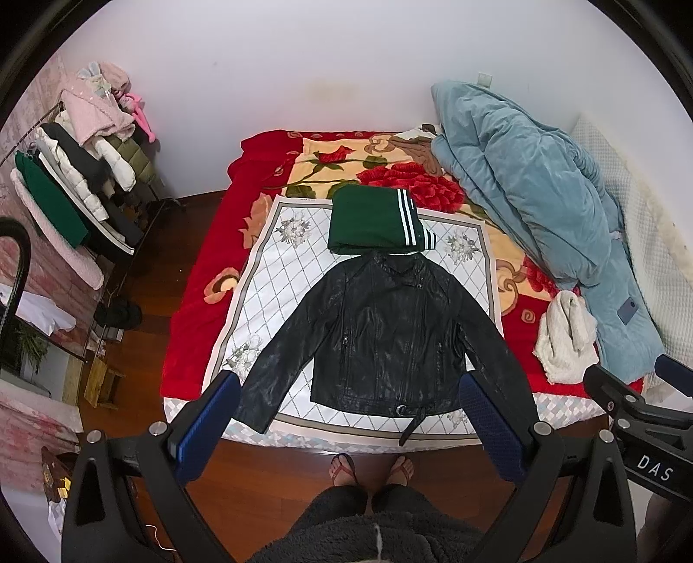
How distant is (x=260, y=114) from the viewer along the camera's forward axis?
1305 millimetres

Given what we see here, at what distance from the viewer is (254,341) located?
2.694 ft

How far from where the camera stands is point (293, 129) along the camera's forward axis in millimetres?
1425

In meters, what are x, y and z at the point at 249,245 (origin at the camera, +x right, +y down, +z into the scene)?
(-0.379, -0.204, 1.012)

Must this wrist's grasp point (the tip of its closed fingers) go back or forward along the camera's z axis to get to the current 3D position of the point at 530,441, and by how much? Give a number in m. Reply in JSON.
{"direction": "back", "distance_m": 0.068}

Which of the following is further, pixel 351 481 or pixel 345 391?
pixel 351 481

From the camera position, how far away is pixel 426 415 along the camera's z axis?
66.7 cm

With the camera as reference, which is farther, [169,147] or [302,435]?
[169,147]

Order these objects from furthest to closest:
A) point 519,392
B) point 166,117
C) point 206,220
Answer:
point 206,220 → point 166,117 → point 519,392

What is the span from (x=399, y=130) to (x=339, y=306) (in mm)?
1242

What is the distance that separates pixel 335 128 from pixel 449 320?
52.78 inches

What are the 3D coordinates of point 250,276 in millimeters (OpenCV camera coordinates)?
(-341, -74, 940)

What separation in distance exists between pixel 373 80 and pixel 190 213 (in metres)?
1.736

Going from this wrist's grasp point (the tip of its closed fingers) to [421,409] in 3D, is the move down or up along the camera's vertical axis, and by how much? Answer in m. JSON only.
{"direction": "down", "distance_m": 0.282}

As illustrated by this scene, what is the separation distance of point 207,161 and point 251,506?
2.223m

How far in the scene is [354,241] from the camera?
35.90 inches

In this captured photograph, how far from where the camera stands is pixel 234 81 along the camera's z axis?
1064 mm

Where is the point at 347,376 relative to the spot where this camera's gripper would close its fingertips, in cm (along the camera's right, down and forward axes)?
(1.3, 19.5, 60.3)

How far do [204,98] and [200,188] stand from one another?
34.75 inches

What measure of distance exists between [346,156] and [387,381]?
1.150 meters

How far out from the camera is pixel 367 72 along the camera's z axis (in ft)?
3.433

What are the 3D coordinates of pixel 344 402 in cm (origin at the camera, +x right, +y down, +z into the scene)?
(0.5, 29.5, 70.0)

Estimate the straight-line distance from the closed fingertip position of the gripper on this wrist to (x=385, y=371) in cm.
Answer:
63.9

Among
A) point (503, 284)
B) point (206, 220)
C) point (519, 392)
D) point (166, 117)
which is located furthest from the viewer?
point (206, 220)

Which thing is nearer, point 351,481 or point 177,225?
point 351,481

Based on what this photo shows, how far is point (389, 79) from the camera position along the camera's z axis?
1.074 m

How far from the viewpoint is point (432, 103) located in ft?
3.834
